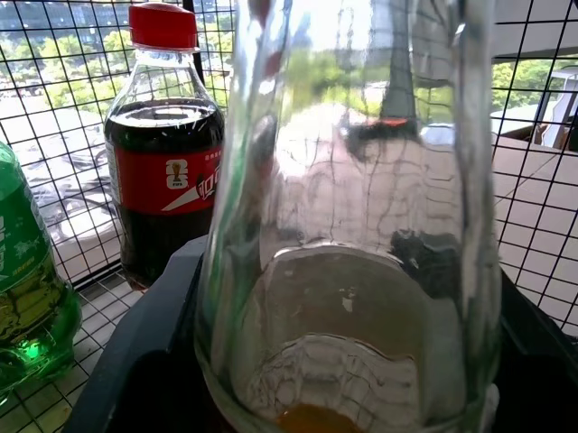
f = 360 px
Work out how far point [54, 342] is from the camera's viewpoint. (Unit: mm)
About 163 millimeters.
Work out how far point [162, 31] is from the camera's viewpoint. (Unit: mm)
About 150 millimeters.
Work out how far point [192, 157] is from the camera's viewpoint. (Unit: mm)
About 163 millimeters.
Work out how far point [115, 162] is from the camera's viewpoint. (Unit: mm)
About 166 millimeters.
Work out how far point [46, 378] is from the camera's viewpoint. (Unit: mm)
About 174 millimeters.
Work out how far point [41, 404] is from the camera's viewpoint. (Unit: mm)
About 173 millimeters.
